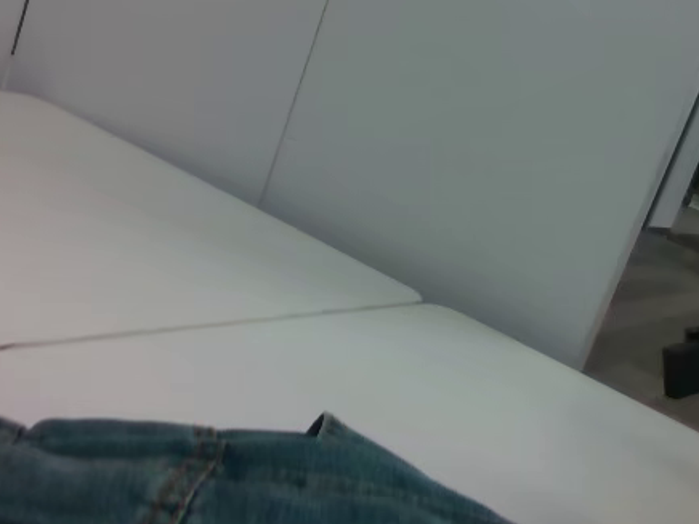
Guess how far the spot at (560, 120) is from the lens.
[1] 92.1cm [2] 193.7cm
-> 1
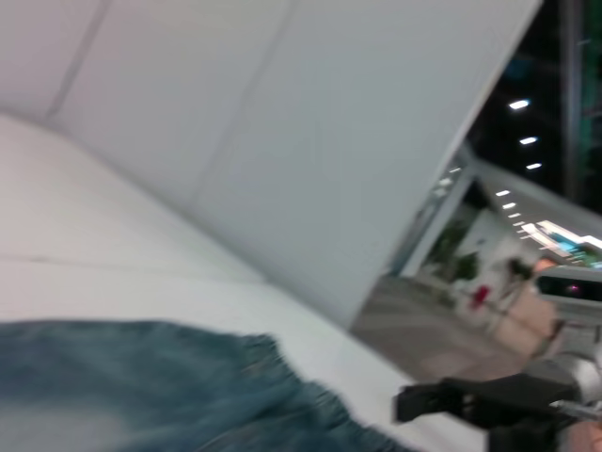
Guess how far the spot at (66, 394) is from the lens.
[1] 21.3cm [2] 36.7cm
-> 2
